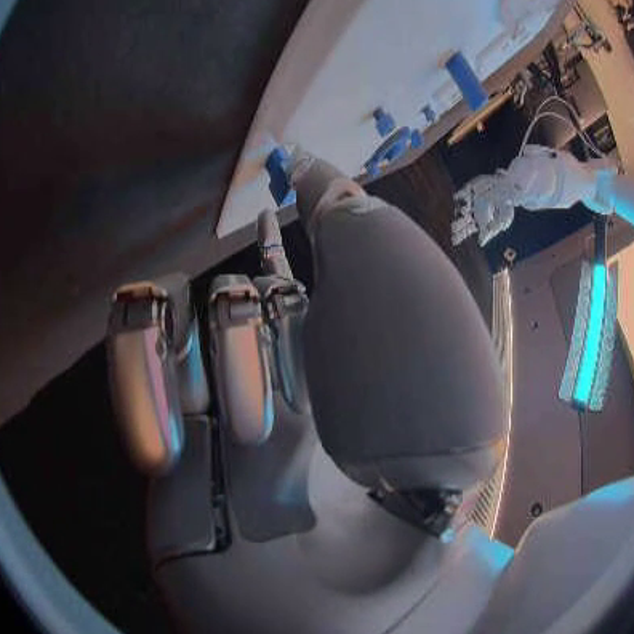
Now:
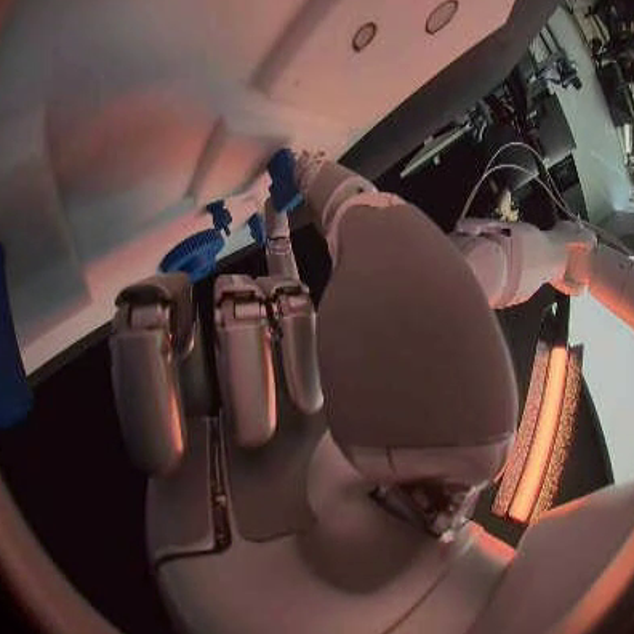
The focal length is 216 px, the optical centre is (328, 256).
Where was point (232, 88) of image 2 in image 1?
[475, 56]
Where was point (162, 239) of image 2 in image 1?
[405, 118]
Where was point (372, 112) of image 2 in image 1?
[484, 75]
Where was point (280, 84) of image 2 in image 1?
[483, 59]
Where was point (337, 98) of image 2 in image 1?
[485, 66]
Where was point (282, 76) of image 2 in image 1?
[486, 56]
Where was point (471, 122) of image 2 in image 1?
[512, 88]
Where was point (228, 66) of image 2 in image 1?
[480, 50]
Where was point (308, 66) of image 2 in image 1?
[490, 55]
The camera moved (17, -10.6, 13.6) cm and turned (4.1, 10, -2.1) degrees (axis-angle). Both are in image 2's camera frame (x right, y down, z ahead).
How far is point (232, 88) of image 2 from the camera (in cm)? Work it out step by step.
In image 1: (475, 56)
Lens distortion: too large to triangulate
Estimated depth ≈ 6.7 cm
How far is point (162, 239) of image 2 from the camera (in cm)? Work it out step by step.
In image 1: (405, 118)
Lens distortion: too large to triangulate
Estimated depth ≈ 12.3 cm
